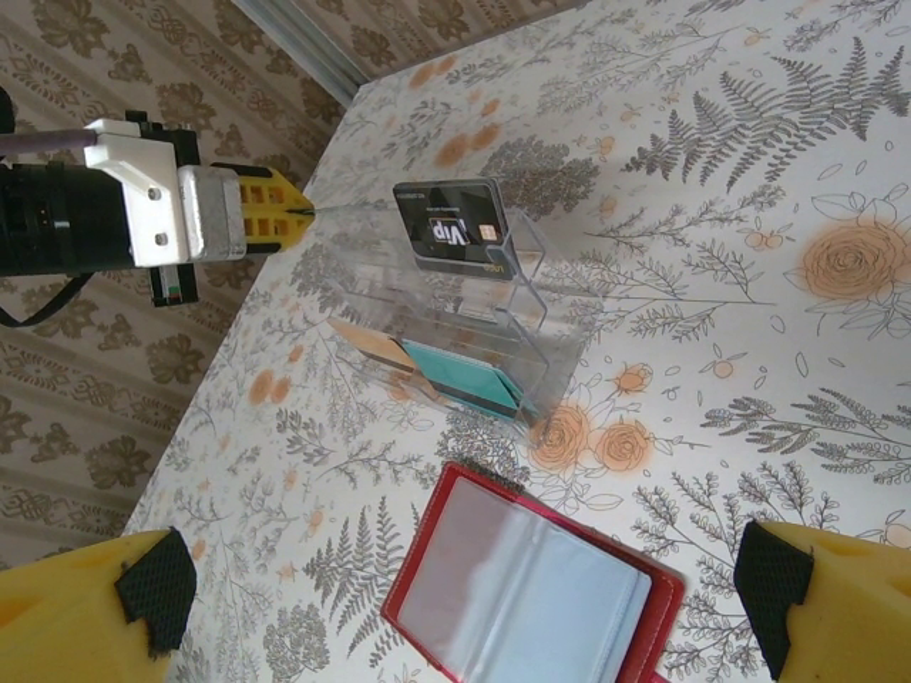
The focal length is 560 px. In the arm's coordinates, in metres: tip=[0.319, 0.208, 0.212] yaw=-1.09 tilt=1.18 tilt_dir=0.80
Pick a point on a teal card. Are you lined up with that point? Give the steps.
Teal card: pixel (463, 372)
Where the gripper would land if lowered straight down: (766, 656)
Error right in the image ~ -0.106 m
Error up in the image ~ 0.151 m
Image right, in the arm's axes = (cos(yaw), sin(yaw)) = (cos(-1.09), sin(-1.09)) = (0.462, -0.887)
Image up, in the arm's axes = (-sin(yaw), cos(yaw)) = (0.887, 0.462)
Move = error right * image right + error up * image up = -0.106 * (0.462, -0.887) + 0.151 * (0.887, 0.462) = (0.085, 0.164) m
Goal = tip + move = (0.319, 0.208) + (0.085, 0.164) = (0.404, 0.372) m
Length of the move = sqrt(0.085**2 + 0.164**2) = 0.185 m
Lined up (within 0.02 m)? 0.185 >= 0.02, so no
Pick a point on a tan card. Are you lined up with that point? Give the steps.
Tan card: pixel (375, 350)
Where the gripper would land if lowered straight down: (766, 656)
Error right in the image ~ -0.189 m
Error up in the image ~ 0.207 m
Image right, in the arm's axes = (cos(yaw), sin(yaw)) = (cos(-1.09), sin(-1.09)) = (0.462, -0.887)
Image up, in the arm's axes = (-sin(yaw), cos(yaw)) = (0.887, 0.462)
Move = error right * image right + error up * image up = -0.189 * (0.462, -0.887) + 0.207 * (0.887, 0.462) = (0.096, 0.263) m
Goal = tip + move = (0.319, 0.208) + (0.096, 0.263) = (0.415, 0.471) m
Length of the move = sqrt(0.096**2 + 0.263**2) = 0.280 m
Lined up (within 0.02 m)? 0.280 >= 0.02, so no
